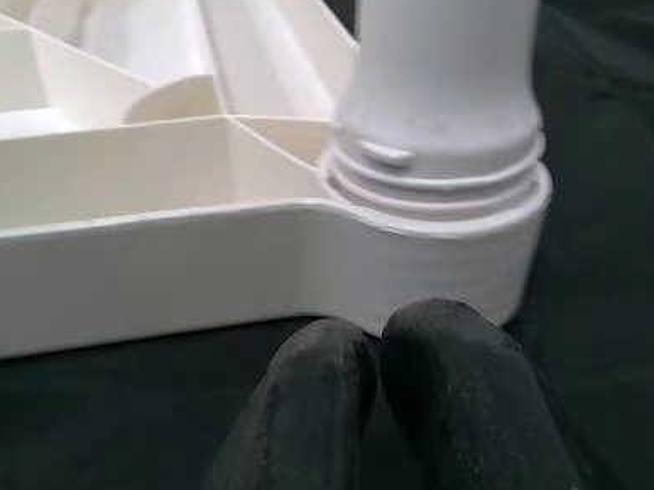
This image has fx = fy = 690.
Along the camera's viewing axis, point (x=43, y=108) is 11 in out.
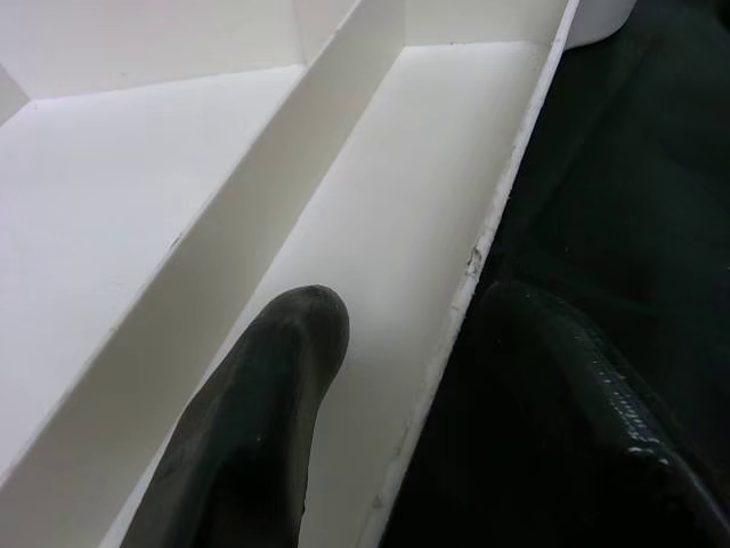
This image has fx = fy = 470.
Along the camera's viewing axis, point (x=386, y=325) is 5 in out.
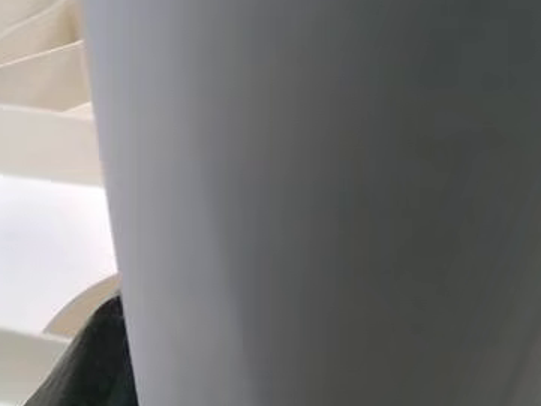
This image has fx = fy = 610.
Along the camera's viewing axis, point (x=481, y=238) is 2 in out.
